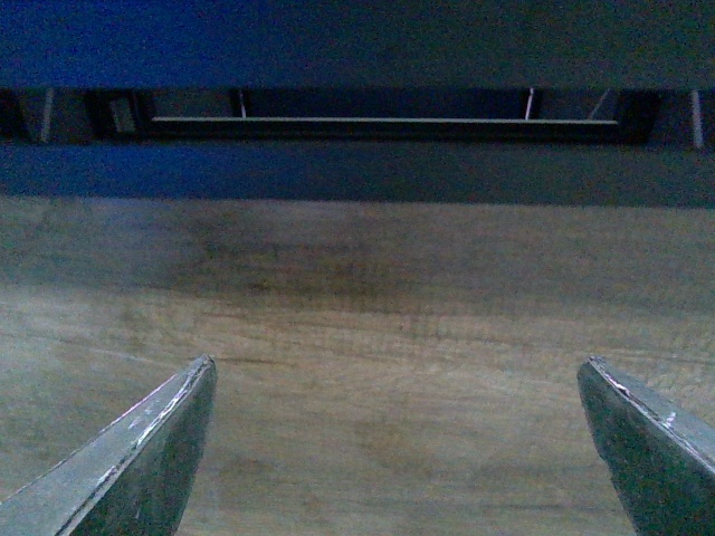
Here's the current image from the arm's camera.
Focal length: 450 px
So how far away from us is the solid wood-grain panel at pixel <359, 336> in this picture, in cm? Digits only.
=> 26.7
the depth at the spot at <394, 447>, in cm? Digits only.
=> 31.2
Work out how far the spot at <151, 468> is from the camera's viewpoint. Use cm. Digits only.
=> 7.4
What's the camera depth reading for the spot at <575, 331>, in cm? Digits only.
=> 25.4
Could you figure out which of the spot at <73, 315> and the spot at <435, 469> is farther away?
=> spot at <435, 469>
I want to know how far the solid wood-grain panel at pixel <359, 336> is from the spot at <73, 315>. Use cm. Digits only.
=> 18.0
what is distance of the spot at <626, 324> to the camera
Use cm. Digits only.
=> 25.0
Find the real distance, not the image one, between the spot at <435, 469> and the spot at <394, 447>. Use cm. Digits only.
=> 3.7
